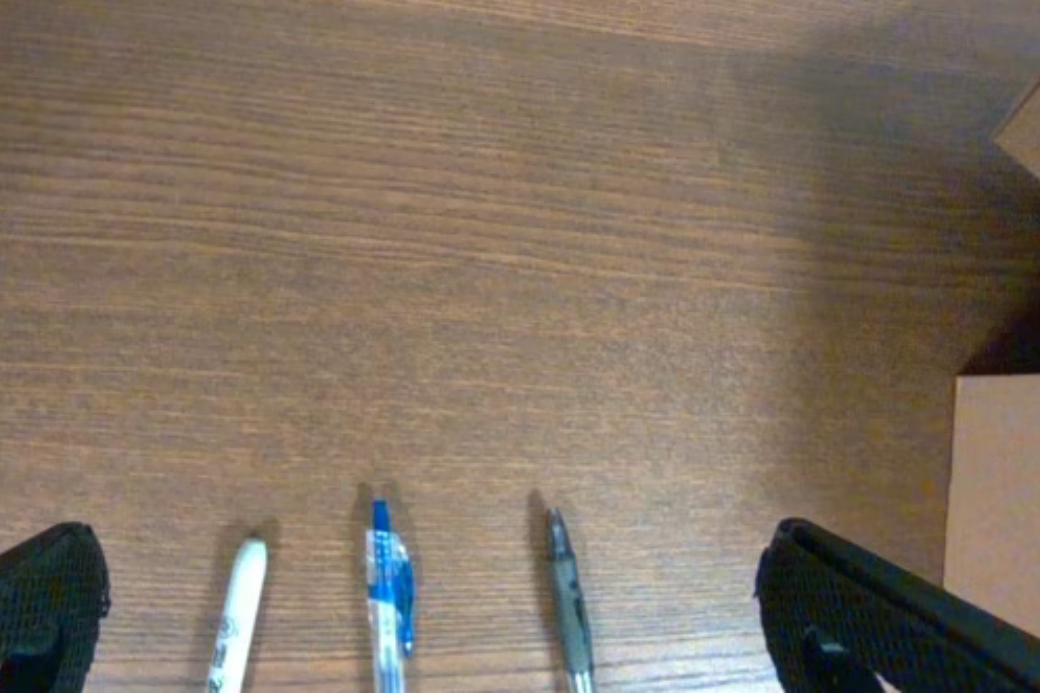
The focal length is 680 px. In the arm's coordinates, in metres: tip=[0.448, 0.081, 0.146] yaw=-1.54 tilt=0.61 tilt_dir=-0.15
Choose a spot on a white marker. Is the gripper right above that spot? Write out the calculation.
White marker: pixel (247, 566)
Spot straight below the gripper: (386, 470)
Error right in the picture ≈ -0.046 m
Error up in the picture ≈ -0.033 m
Picture right, in the arm's axes = (cos(yaw), sin(yaw)) = (cos(-1.54), sin(-1.54)) = (0.031, -1.000)
Picture up, in the arm's axes = (-sin(yaw), cos(yaw)) = (1.000, 0.031)
Move = error right × picture right + error up × picture up = -0.046 × (0.031, -1.000) + (-0.033) × (1.000, 0.031) = (-0.034, 0.045) m
Goal = tip + move = (0.448, 0.081) + (-0.034, 0.045) = (0.414, 0.126) m
Length of the move = √((-0.034)² + 0.045²) = 0.056 m
Lined up (within 0.02 m)? 0.056 ≥ 0.02, so no
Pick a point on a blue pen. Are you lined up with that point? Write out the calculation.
Blue pen: pixel (388, 555)
Spot straight below the gripper: (386, 470)
Error right in the picture ≈ 0.001 m
Error up in the picture ≈ -0.029 m
Picture right, in the arm's axes = (cos(yaw), sin(yaw)) = (cos(-1.54), sin(-1.54)) = (0.031, -1.000)
Picture up, in the arm's axes = (-sin(yaw), cos(yaw)) = (1.000, 0.031)
Move = error right × picture right + error up × picture up = 0.001 × (0.031, -1.000) + (-0.029) × (1.000, 0.031) = (-0.029, -0.002) m
Goal = tip + move = (0.448, 0.081) + (-0.029, -0.002) = (0.419, 0.079) m
Length of the move = √((-0.029)² + (-0.002)²) = 0.029 m
Lined up (within 0.02 m)? 0.029 ≥ 0.02, so no
